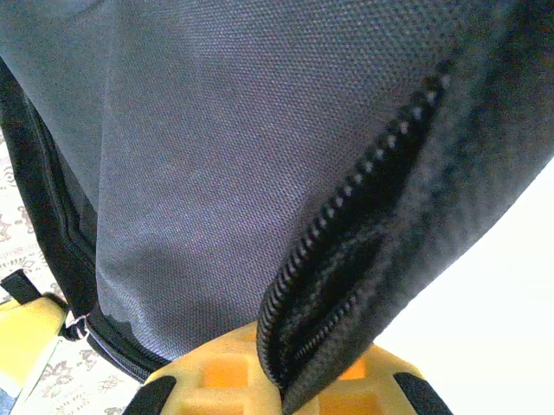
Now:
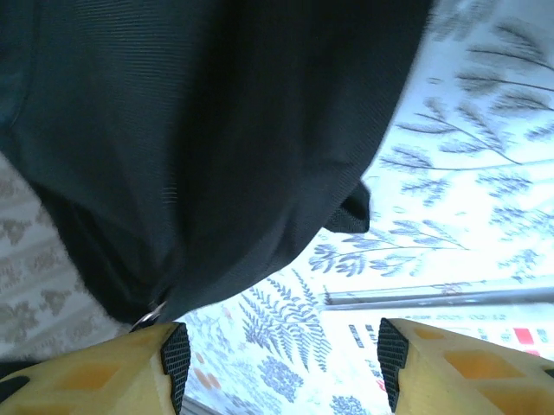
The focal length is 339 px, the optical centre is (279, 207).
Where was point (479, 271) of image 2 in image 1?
out of view
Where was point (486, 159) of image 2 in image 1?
out of view
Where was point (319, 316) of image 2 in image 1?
hidden
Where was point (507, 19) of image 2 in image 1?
out of view
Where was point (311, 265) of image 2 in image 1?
hidden
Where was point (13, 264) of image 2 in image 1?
out of view
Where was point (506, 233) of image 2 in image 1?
out of view
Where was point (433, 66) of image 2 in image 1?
out of view
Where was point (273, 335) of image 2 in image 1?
hidden
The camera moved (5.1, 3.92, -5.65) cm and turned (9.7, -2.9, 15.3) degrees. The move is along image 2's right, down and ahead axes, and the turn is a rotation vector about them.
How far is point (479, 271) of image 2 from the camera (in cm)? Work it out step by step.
In image 1: out of view, so can't triangulate
Depth by eye: about 15.9 cm
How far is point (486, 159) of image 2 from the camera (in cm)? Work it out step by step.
In image 1: out of view, so can't triangulate
Depth by eye: about 13.8 cm
